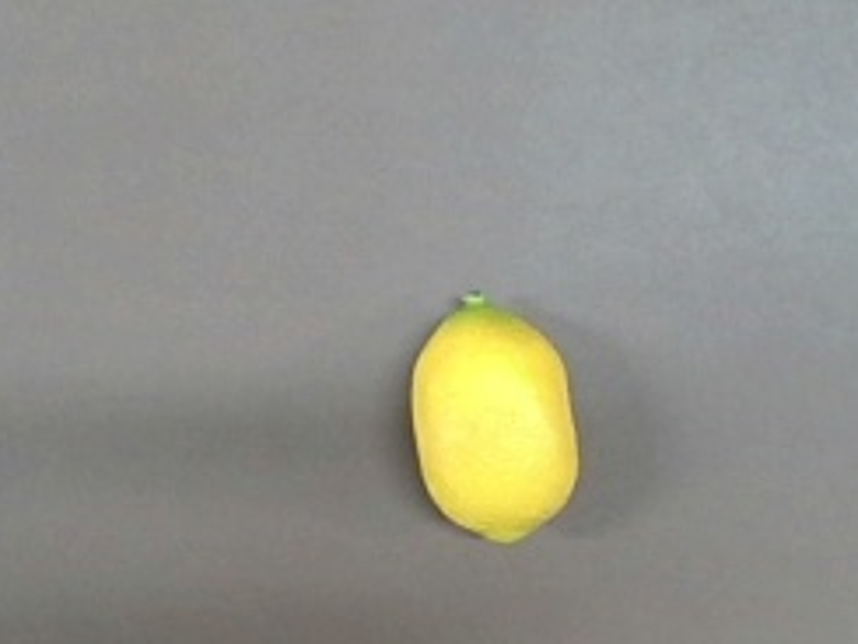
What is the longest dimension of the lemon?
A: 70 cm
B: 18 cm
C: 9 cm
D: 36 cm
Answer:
C: 9 cm
